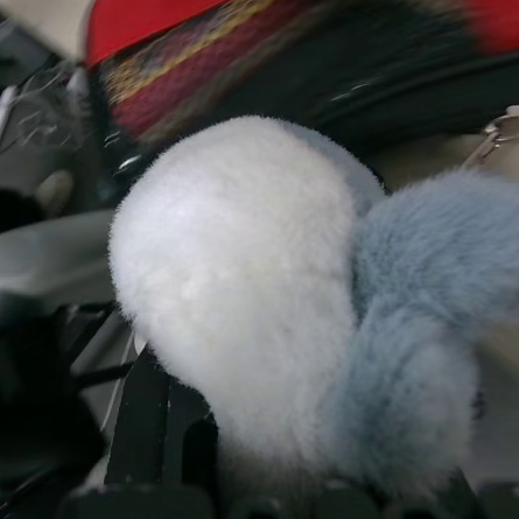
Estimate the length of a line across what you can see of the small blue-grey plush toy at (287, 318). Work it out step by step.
Real span ~ 4.8 cm
Opposite edges: (112, 272), (474, 367)
Span in pixels = sqrt((474 - 112)**2 + (367 - 272)**2) = 374 px
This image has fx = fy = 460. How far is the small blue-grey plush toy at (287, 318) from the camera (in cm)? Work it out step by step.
Depth = focal length * real span / span in pixels = 460 * 4.8 / 374 = 5.9 cm
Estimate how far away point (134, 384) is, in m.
0.072
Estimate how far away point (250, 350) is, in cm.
5.7
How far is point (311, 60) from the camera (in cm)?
14.3
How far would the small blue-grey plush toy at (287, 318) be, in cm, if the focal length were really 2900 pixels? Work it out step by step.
Depth = focal length * real span / span in pixels = 2900 * 4.8 / 374 = 37.2 cm
